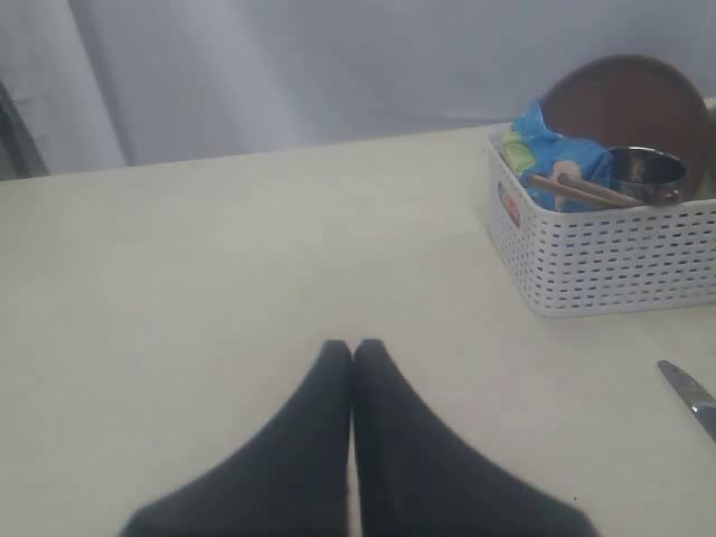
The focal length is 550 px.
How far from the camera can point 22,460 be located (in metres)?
0.336

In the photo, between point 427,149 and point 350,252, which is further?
point 427,149

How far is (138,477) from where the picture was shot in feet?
1.051

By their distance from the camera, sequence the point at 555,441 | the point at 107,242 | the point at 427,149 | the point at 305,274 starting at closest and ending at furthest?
the point at 555,441 → the point at 305,274 → the point at 107,242 → the point at 427,149

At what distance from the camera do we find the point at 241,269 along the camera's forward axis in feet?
1.583

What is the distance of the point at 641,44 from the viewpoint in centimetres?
69.6

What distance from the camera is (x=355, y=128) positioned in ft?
2.423

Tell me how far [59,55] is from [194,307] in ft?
1.357

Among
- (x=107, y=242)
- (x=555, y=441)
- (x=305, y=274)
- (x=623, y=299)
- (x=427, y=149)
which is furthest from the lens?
(x=427, y=149)

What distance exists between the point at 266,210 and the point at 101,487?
304mm

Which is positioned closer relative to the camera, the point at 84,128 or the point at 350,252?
the point at 350,252

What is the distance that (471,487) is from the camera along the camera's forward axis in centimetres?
6.2

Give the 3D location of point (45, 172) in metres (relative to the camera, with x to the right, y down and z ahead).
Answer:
(-0.415, -0.095, 0.743)

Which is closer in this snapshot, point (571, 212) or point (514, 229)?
point (571, 212)

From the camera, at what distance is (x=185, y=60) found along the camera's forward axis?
0.688 metres

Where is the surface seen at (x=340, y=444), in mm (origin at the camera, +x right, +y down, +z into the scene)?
(-2, 27, 74)

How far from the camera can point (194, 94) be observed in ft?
2.333

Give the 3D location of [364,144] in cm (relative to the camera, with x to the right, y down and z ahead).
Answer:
(1.0, -12.3, 68.3)

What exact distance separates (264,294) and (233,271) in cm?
4.9

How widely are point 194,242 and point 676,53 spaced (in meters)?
0.634

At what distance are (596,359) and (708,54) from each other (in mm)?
551

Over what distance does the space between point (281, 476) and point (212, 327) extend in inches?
14.66

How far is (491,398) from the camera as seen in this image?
342mm
